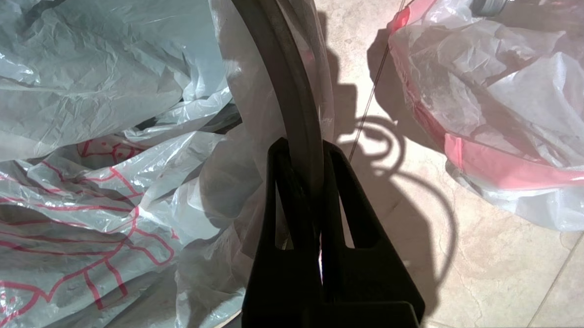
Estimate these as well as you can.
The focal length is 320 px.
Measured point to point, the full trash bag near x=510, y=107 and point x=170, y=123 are 10.1 inches apart.
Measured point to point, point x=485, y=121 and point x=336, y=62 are 8.5 inches apart.
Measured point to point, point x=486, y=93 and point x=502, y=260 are 13.9 inches apart.
